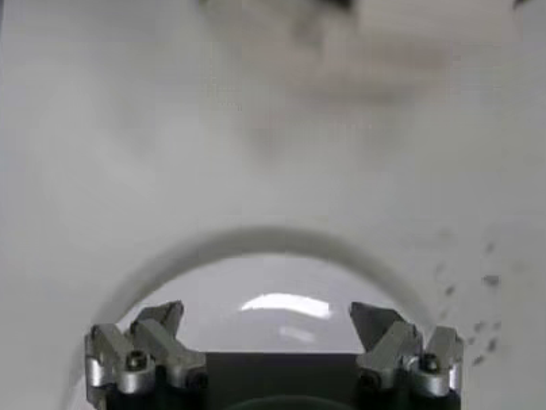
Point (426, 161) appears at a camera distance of 419 mm.
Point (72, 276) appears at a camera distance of 350 mm.
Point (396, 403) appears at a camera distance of 147 mm.
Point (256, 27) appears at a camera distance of 338 mm.
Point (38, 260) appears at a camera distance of 347 mm.
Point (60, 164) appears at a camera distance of 361 mm.
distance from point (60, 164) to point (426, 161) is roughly 322 mm
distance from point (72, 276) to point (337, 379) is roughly 267 mm
